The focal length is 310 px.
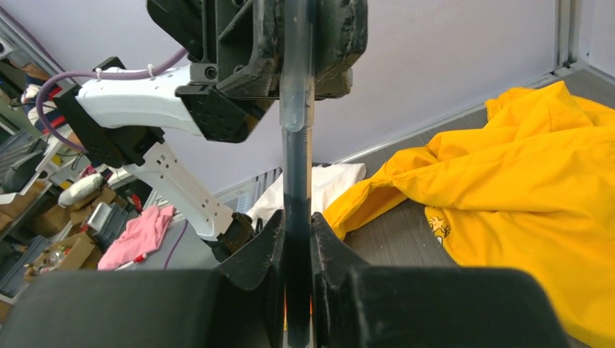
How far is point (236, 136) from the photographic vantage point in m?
0.287

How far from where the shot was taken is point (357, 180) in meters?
0.688

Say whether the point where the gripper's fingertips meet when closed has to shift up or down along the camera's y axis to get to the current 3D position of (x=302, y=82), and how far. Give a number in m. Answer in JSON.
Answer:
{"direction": "up", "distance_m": 0.049}

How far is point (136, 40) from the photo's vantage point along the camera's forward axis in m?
0.663

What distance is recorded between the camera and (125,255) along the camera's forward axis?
3.019 feet

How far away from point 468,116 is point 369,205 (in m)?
0.334

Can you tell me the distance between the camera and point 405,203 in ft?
1.986

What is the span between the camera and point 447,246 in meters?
0.480

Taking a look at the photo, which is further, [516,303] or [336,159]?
[336,159]

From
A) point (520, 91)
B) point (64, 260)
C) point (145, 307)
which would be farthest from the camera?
point (64, 260)

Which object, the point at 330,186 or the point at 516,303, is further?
the point at 330,186

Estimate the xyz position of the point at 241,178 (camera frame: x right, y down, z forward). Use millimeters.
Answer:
(-184, 3, 926)

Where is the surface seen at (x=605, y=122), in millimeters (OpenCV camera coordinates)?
(436, -79, 449)

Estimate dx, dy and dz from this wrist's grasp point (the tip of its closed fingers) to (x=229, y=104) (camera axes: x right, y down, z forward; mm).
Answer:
(-57, -78, 105)

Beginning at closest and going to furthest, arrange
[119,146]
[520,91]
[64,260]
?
[119,146] < [520,91] < [64,260]

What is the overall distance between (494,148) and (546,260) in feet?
0.564

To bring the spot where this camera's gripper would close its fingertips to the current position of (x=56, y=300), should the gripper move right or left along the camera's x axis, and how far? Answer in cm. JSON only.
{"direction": "left", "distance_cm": 2.3}

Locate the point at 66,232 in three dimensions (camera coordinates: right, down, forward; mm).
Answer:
(-2412, 554, 3155)

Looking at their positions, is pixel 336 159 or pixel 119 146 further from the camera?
pixel 336 159

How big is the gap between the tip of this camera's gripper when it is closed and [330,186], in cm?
55.1

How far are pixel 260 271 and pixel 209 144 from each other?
81.3 centimetres

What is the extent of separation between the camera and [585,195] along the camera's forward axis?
0.396 m

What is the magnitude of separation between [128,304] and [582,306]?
46.0 cm

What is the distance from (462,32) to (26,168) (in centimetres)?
95.4

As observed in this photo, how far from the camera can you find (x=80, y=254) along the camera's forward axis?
263.1 cm

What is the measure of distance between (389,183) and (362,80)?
312 mm

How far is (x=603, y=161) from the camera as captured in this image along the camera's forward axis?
0.406 metres
